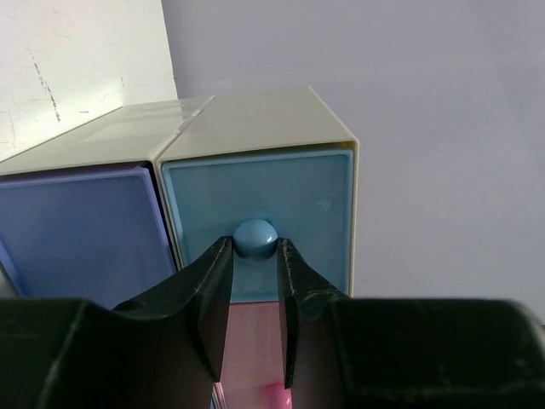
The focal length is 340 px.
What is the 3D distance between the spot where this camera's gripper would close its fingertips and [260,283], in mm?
19

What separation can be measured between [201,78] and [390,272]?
1.510ft

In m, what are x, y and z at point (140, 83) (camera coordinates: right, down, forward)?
(-0.125, -0.124, 0.329)

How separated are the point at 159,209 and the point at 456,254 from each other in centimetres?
59.5

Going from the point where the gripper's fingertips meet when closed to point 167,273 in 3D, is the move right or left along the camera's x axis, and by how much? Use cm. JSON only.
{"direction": "left", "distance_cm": 3.8}

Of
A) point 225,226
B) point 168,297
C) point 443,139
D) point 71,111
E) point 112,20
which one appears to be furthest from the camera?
point 443,139

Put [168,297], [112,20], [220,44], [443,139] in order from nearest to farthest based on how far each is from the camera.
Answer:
[168,297], [112,20], [220,44], [443,139]

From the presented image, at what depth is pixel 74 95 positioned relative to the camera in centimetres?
21.7

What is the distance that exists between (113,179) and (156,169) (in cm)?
1.7

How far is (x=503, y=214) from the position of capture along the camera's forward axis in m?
0.558

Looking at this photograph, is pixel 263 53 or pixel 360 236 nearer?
pixel 263 53

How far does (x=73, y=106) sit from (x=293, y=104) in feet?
0.468

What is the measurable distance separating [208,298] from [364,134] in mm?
485

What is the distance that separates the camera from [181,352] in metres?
0.066

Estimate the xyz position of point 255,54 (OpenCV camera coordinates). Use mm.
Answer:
(-15, -222, 483)

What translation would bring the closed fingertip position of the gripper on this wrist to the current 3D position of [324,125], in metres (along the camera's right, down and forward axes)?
(0.032, -0.054, 0.004)

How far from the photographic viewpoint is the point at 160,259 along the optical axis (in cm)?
14.3

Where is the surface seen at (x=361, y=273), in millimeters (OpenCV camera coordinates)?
(175, 121, 612)

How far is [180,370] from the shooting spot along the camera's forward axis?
66 millimetres

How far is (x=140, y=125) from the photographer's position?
199mm

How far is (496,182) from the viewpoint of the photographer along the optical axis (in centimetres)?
54.0

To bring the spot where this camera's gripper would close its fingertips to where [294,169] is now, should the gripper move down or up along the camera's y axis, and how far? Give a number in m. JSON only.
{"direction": "up", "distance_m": 0.032}

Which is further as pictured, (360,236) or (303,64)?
(360,236)

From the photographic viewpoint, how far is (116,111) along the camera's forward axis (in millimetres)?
269

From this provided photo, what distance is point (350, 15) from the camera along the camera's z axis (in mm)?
466

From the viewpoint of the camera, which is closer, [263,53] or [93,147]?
[93,147]

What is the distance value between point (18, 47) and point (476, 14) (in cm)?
54.7
